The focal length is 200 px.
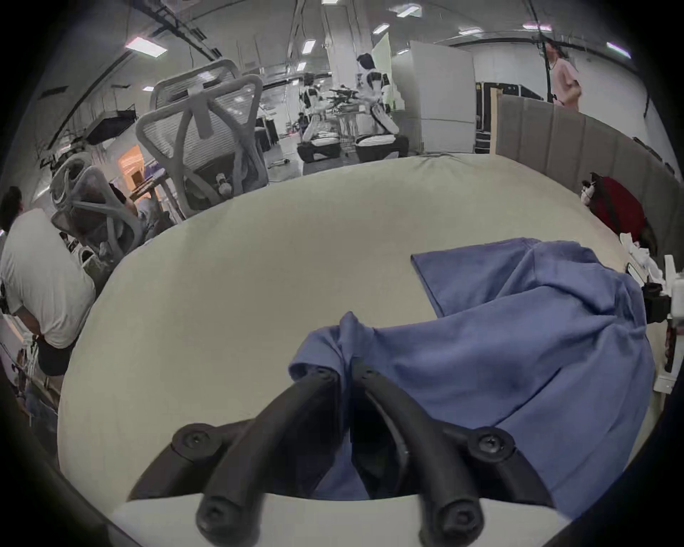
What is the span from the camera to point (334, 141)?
280.9 centimetres

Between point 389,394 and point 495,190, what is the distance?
591 millimetres

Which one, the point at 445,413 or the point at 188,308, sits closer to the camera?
the point at 445,413

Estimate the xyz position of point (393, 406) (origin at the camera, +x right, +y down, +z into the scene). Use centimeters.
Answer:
(2.0, 5.1, 6.6)

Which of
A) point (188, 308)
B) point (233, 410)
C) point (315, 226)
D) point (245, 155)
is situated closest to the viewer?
point (233, 410)

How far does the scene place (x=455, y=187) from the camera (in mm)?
440

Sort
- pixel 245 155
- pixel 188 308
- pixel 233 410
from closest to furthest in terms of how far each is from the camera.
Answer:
pixel 233 410 → pixel 188 308 → pixel 245 155

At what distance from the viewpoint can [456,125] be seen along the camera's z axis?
6.876 feet

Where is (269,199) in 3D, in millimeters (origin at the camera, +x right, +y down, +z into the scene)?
(-214, -218, 545)

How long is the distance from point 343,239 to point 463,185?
38.8cm

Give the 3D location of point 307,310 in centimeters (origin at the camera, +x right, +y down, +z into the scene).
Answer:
(-4.2, 4.3, 23.6)

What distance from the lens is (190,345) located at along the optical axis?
0.215m

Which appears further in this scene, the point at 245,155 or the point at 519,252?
the point at 245,155

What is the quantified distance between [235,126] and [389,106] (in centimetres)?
239.8

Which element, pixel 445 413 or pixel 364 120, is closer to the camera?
pixel 445 413

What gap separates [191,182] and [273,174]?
8.313ft

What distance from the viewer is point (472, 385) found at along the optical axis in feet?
0.410

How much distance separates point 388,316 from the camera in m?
0.213

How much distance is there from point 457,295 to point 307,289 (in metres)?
0.185

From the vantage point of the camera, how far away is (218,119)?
0.500 m

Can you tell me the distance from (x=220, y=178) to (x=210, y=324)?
73.4 cm

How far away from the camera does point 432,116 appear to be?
2.046 meters

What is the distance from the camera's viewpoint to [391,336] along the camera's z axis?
165 mm
